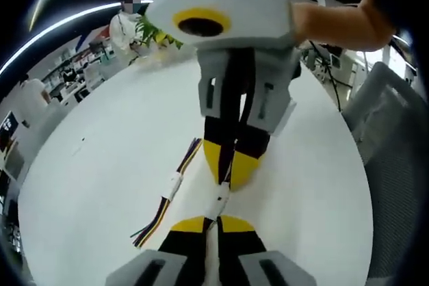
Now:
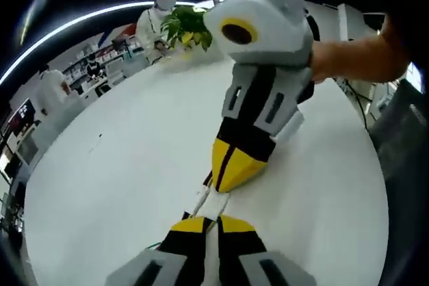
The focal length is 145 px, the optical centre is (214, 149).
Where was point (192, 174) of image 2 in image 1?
[168, 164]
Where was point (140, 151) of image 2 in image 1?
[121, 149]
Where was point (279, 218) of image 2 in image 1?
[249, 197]
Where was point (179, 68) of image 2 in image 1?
[155, 68]
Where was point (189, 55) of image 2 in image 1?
[164, 53]
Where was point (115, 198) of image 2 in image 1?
[102, 194]
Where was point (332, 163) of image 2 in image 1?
[300, 144]
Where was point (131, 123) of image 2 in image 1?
[111, 125]
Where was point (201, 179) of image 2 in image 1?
[176, 168]
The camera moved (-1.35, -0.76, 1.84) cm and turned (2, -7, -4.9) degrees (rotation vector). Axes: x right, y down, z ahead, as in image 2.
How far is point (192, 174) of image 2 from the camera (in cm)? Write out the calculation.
Same point in image 1: (168, 164)
Lens distortion: small
With the camera's turn undone = (168, 164) rotated by (-2, 7, 4.9) degrees = (185, 165)
Shift in y = 165 − 174 = -9 px, too small to triangulate
Depth by eye ≈ 16.8 cm
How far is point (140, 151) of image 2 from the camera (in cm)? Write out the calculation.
Same point in image 1: (121, 149)
Lens distortion: too large to triangulate
Depth by eye ≈ 21.1 cm
